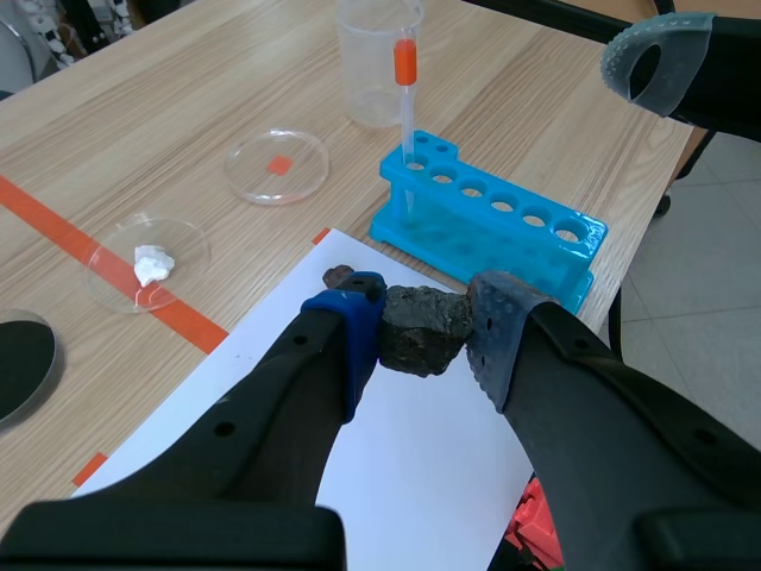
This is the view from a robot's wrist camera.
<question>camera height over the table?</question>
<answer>0.28 m</answer>
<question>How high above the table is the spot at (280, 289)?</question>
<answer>0.00 m</answer>
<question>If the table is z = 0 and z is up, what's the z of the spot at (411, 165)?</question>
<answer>0.07 m</answer>
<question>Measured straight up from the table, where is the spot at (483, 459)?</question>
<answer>0.00 m</answer>
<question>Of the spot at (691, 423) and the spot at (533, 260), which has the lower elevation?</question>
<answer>the spot at (533, 260)</answer>
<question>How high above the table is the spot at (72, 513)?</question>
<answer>0.22 m</answer>
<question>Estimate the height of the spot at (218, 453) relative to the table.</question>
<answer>0.21 m</answer>
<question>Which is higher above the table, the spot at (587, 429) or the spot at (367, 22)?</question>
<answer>the spot at (587, 429)</answer>
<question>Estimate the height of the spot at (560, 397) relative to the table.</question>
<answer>0.18 m</answer>
